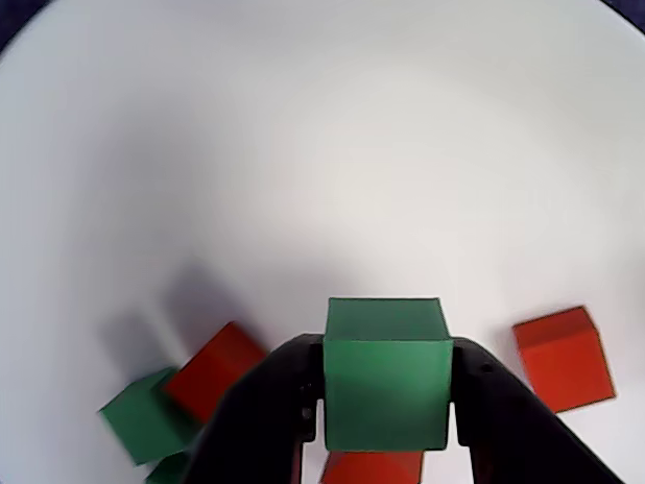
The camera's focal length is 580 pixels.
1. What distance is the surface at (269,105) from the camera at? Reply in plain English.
From the viewpoint of this photo, the surface at (269,105) is 15 cm away.
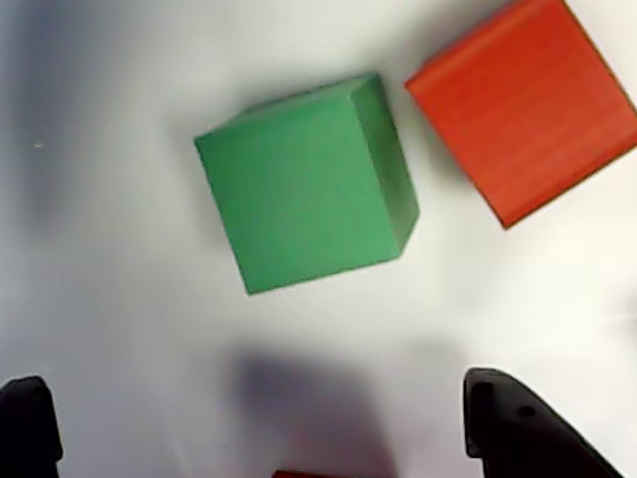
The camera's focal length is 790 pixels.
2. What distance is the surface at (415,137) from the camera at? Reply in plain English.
From the viewpoint of this photo, the surface at (415,137) is 11 cm away.
